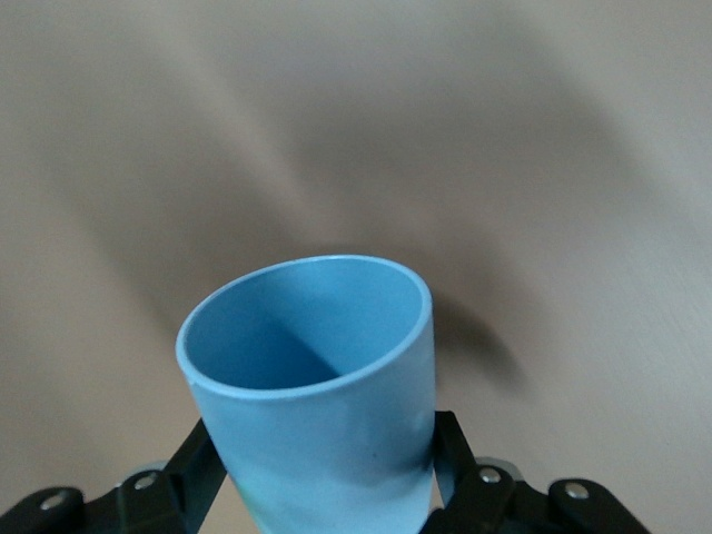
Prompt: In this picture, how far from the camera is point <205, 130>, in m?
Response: 0.196 m.

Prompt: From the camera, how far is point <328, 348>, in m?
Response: 0.156 m.

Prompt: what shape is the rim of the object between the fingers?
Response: round, like a ring

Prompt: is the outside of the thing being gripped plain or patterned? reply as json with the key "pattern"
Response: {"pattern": "plain"}

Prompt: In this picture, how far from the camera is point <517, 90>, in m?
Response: 0.146 m.

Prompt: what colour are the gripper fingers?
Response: the gripper fingers are black.

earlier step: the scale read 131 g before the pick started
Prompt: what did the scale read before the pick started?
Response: the scale read 131 g.

